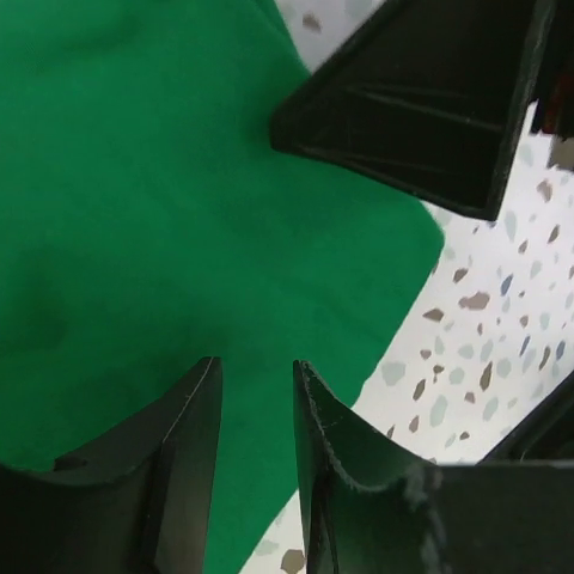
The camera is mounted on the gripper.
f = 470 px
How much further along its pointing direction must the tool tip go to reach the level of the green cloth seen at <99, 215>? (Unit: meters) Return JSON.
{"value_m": 0.043}
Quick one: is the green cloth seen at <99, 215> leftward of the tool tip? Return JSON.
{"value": true}
